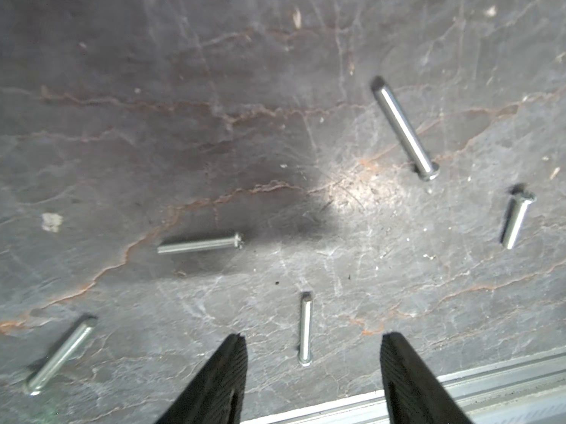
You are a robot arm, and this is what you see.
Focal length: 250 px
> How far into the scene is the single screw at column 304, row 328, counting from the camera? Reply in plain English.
Close to 133 mm.
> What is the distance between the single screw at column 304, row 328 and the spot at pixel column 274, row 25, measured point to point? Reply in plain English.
My estimate is 125 mm.
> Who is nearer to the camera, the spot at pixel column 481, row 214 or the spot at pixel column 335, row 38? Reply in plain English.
The nearer one is the spot at pixel column 335, row 38.
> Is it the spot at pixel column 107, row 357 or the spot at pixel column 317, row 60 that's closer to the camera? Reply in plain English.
Looks like the spot at pixel column 317, row 60.
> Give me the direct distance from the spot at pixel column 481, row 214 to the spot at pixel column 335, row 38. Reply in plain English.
~109 mm
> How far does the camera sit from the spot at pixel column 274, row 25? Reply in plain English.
It's about 76 mm away.
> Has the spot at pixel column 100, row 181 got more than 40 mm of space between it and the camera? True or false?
True
